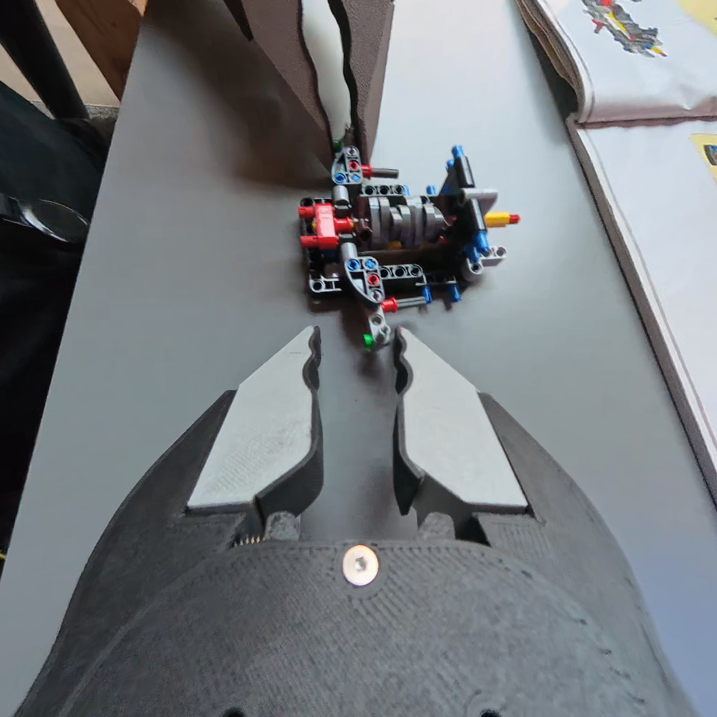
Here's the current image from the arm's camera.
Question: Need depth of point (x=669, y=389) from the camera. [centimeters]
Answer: Approx. 16.4 cm

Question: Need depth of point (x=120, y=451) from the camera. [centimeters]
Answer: Approx. 13.4 cm

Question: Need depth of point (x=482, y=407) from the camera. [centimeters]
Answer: Approx. 8.8 cm

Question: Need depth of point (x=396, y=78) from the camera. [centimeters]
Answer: Approx. 20.1 cm

